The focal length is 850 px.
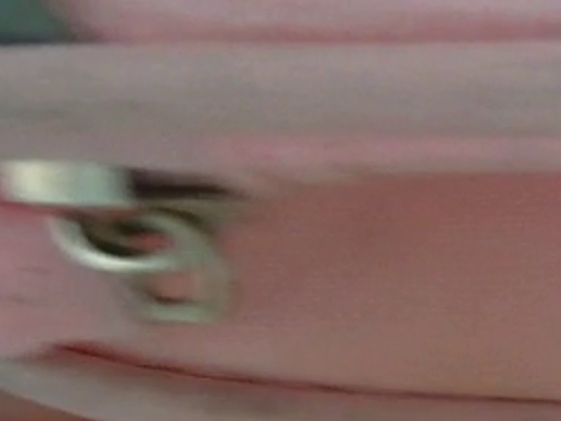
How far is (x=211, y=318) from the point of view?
0.279ft

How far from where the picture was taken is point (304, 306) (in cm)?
8.2

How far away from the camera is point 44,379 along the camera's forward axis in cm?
9.3

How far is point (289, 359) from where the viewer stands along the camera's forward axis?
0.282 ft

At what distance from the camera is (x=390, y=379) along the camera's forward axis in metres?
0.08
